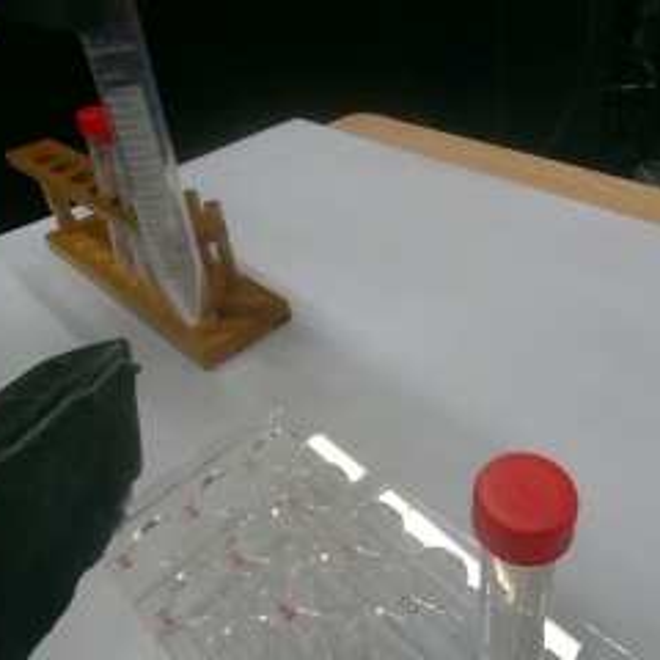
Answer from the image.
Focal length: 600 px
distance camera the red cap at <523, 488>
Tell me briefly. The depth is 12.0cm.
Looking at the picture, what's the actual width of the red cap at <523, 488>? Tell me briefly. Probably around 2.0cm.
